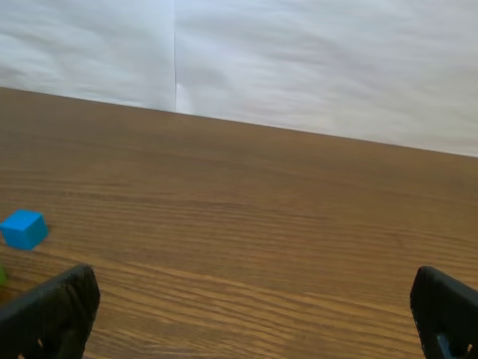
<question>If I draw an arrow from the blue cube @ (23, 228) to the gripper, does it point right or left?</question>
<answer>Right</answer>
<question>From the middle of the image, which direction, left or right, should a sideways sweep go so that it reaches the border having never met the blue cube @ (23, 228)?</question>
<answer>Right</answer>
